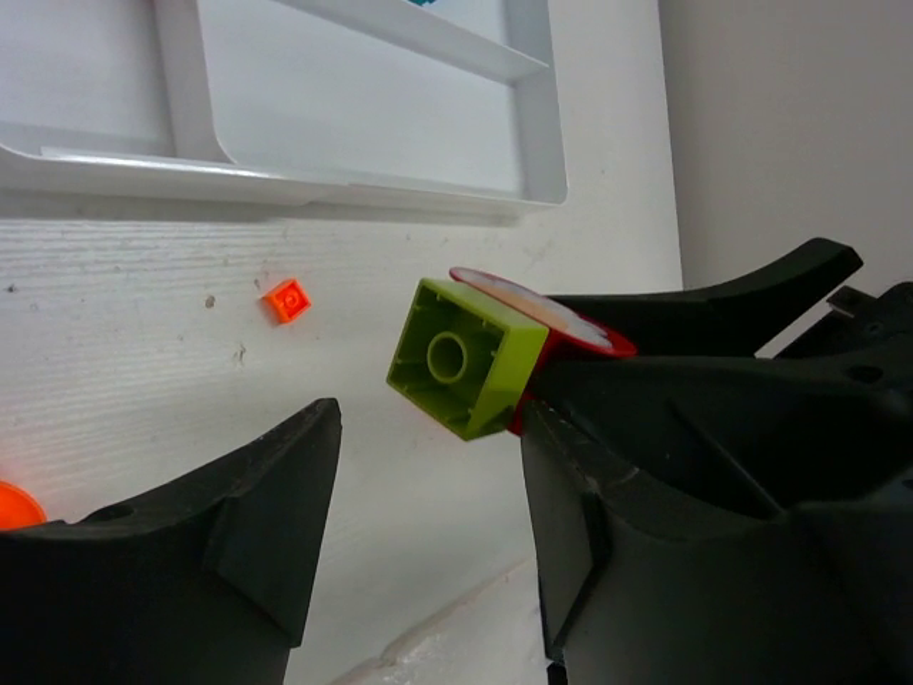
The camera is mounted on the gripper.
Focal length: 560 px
Operator: Estimate the straight-line distance from the gripper tips to the white tray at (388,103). Tell me briefly.
Robot: roughly 24cm
